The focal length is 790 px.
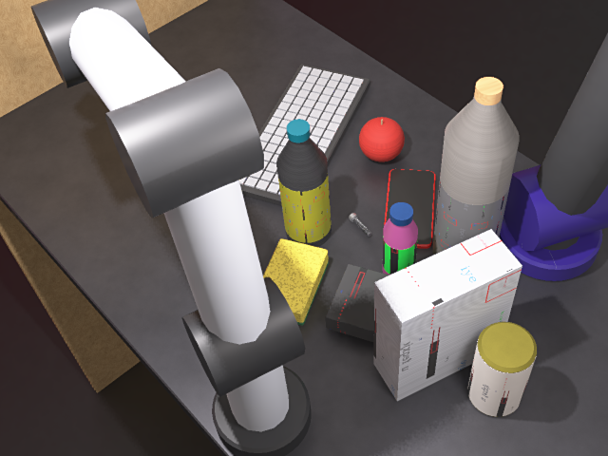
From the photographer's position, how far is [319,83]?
4.399ft

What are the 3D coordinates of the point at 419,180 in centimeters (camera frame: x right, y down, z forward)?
(17.6, -7.3, 120.3)

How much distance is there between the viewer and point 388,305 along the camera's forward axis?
0.862m

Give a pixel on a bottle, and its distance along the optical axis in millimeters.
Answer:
(475, 168), 927 millimeters

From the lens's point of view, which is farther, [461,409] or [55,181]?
[55,181]

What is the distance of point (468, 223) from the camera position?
100.8 centimetres

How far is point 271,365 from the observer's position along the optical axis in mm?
809

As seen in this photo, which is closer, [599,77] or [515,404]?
[599,77]

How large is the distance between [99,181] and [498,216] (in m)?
0.628

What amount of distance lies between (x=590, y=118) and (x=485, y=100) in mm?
113

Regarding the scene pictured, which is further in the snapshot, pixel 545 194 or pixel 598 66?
pixel 545 194

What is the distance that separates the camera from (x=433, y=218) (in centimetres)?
116.5

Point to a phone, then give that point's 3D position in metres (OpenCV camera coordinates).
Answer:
(415,195), at (0.168, -0.049, 1.185)

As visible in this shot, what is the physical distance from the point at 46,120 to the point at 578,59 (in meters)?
1.992

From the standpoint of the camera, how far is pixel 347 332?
1.050m

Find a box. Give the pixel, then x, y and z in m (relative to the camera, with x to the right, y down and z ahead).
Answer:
(441,312), at (0.151, 0.092, 0.866)

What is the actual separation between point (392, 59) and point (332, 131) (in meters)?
1.602

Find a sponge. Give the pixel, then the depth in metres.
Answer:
(297, 275), 1.080 metres

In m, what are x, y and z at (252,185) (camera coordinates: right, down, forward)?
(-0.079, -0.065, 1.207)

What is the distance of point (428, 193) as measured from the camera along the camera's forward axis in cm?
118.6

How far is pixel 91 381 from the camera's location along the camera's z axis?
2005 mm
